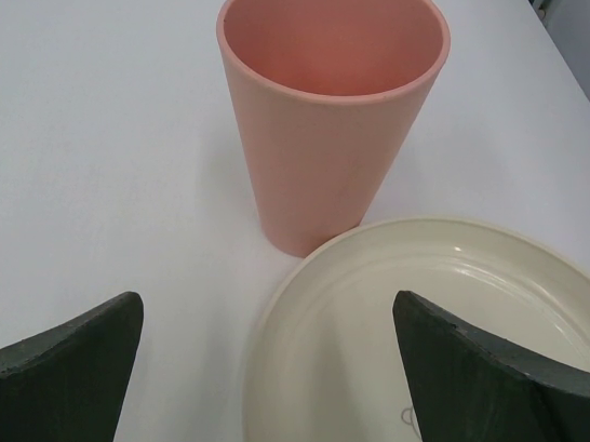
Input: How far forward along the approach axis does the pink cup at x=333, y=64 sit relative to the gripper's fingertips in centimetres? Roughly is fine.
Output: 13 centimetres
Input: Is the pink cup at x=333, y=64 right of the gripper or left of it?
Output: right
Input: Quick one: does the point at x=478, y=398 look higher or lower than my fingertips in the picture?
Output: lower
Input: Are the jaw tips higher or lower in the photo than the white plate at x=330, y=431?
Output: higher
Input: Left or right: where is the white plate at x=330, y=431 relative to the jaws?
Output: right
